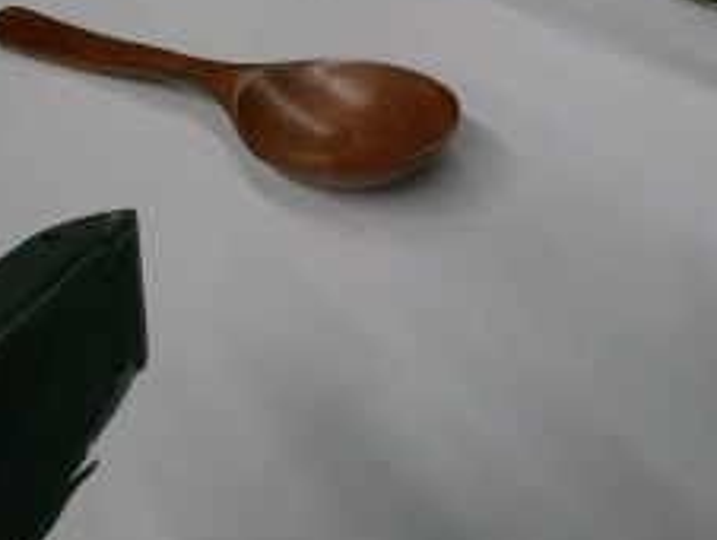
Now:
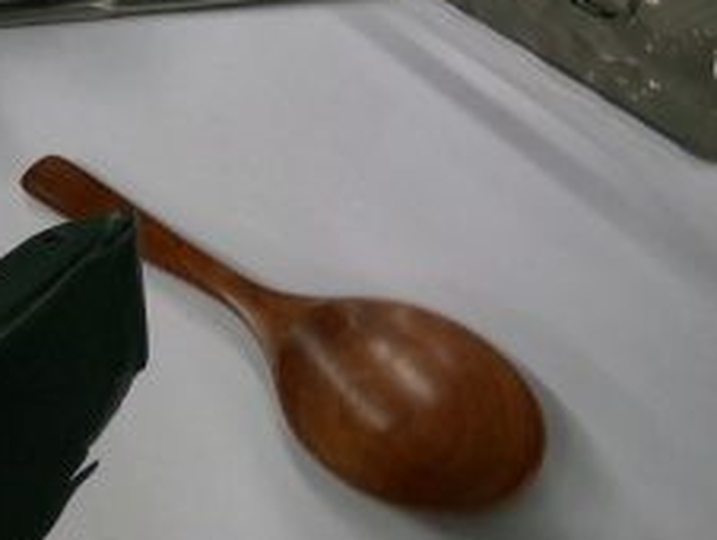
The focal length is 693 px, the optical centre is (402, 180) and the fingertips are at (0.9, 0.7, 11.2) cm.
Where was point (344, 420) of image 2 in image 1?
[297, 136]
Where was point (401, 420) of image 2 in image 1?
[343, 127]
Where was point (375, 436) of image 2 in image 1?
[323, 142]
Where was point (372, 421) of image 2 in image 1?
[320, 131]
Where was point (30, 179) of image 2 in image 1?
out of view
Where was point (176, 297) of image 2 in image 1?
[139, 96]
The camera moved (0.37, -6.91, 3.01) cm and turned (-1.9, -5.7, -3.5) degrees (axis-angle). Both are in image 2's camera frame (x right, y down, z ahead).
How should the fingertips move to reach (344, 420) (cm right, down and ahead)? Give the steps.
Same point in image 1: (297, 136)
Lens distortion: small
With the camera's turn undone = (297, 136) rotated by (1.9, 5.7, 3.5) degrees = (370, 109)
Parallax in y = 109 - 420 = -311 px
Pixels from centre = 109 - 180 = -71 px
Depth = (focal length · move down - pixels from centre · move ahead) / parallax = (693 · (-6.91) - (-71) · 3.01) / (-311) = (-4788.63 - (-213.71)) / (-311) = -4574.92 / (-311) = 14.7 cm
Right of the camera = (x - centre x) · depth / focal length = (344 - 402) · 14.7 / 693 = -1.2 cm
Down from the camera = (y - centre y) · depth / focal length = (420 - 180) · 14.7 / 693 = 5.1 cm
From the fingertips = (right, down, depth) - fingertips = (-1.2, 5.1, 14.7) - (0.9, 0.7, 11.2) = (-2.1, 4.4, 3.5) cm
Between the fingers? no
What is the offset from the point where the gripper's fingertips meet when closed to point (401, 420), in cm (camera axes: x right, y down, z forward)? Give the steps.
Same point in image 1: (343, 127)
Lens distortion: small
With the camera's turn undone = (343, 127) rotated by (1.9, 5.7, 3.5) degrees = (416, 103)
Parallax in y = 103 - 420 = -317 px
Pixels from centre = 103 - 180 = -77 px
Depth = (focal length · move down - pixels from centre · move ahead) / parallax = (693 · (-6.91) - (-77) · 3.01) / (-317) = (-4788.63 - (-231.77)) / (-317) = -4556.86 / (-317) = 14.4 cm
Right of the camera = (x - centre x) · depth / focal length = (401 - 402) · 14.4 / 693 = 0.0 cm
Down from the camera = (y - centre y) · depth / focal length = (420 - 180) · 14.4 / 693 = 5.0 cm
From the fingertips = (right, down, depth) - fingertips = (0.0, 5.0, 14.4) - (0.9, 0.7, 11.2) = (-0.9, 4.3, 3.2) cm
Between the fingers? no
